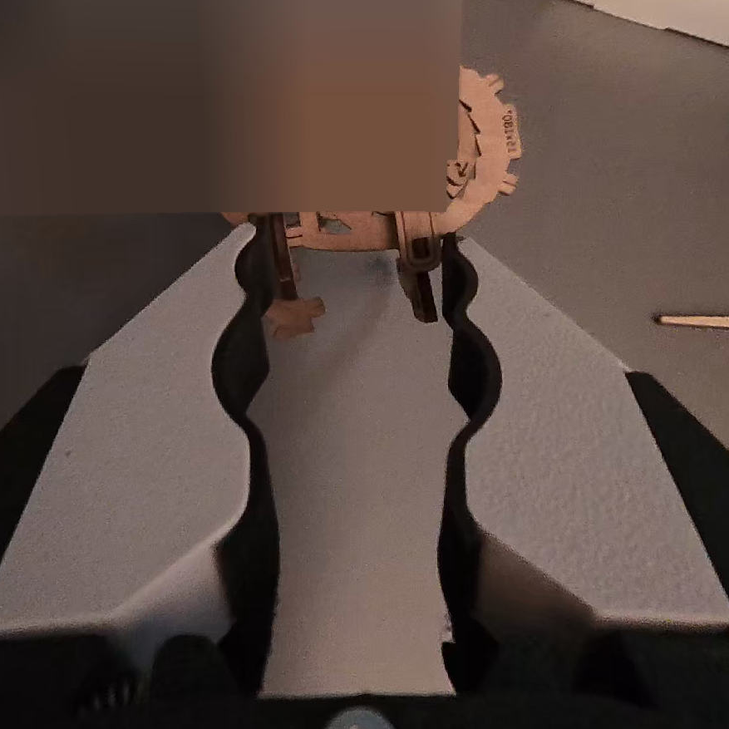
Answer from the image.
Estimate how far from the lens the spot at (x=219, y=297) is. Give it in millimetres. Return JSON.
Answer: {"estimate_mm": 108}
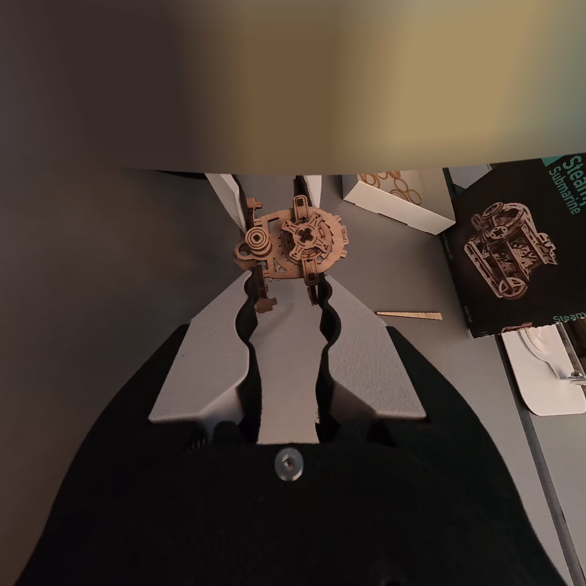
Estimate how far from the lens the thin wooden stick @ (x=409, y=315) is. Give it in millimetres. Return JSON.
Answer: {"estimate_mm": 285}
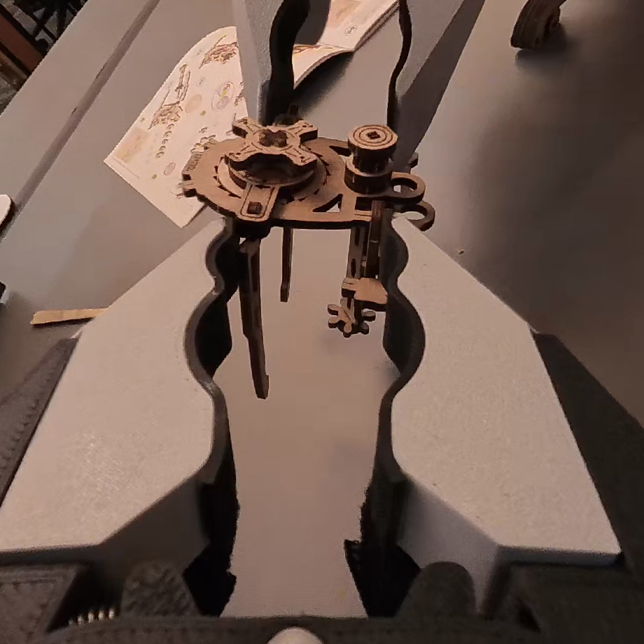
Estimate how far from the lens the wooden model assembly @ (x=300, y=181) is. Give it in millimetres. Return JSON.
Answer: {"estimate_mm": 148}
